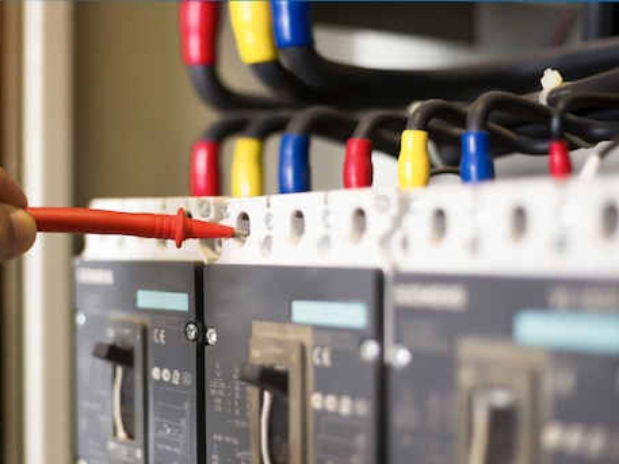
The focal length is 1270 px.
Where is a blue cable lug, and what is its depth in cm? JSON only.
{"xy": [294, 164], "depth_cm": 70.4}
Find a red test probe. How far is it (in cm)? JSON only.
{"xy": [126, 223], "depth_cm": 59.7}
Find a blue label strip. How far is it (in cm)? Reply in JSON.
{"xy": [574, 332], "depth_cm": 47.9}
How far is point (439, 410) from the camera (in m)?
0.51
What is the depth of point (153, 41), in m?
0.92
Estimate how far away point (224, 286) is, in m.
0.60
